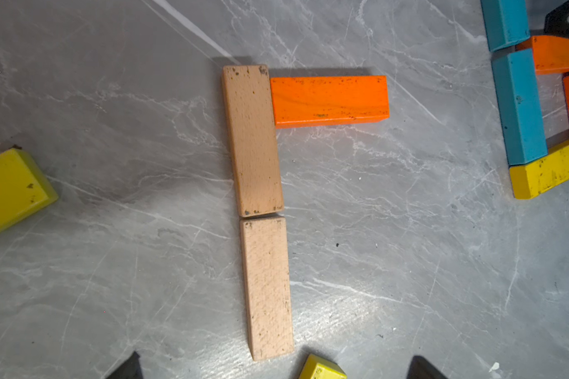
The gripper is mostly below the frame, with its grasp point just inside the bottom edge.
From the tips of the fingers, how far forward along the approach axis is the orange bar?
Approx. 0.141 m.

How far above or below the gripper's pointing line is the orange bar in the wrist camera image?
0.067 m up.

Which way should I jog the tool to line it up with the orange bar, left or right?
Right.

